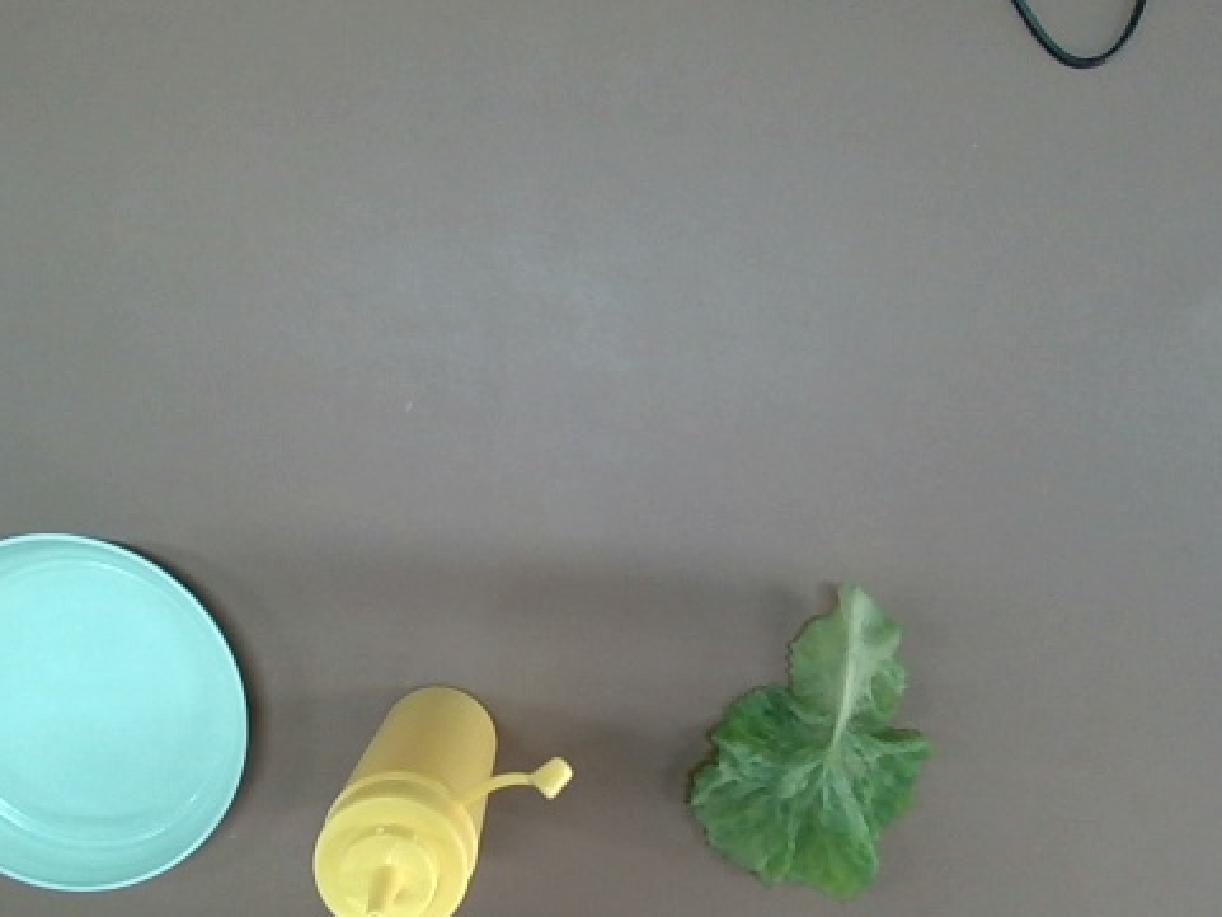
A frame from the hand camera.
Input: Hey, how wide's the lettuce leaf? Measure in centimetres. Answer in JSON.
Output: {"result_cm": 10}
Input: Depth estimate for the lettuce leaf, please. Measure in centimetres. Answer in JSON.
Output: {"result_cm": 52}
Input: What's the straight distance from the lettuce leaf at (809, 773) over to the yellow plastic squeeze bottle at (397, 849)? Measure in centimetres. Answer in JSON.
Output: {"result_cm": 26}
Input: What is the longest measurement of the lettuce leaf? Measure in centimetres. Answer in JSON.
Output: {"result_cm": 16}
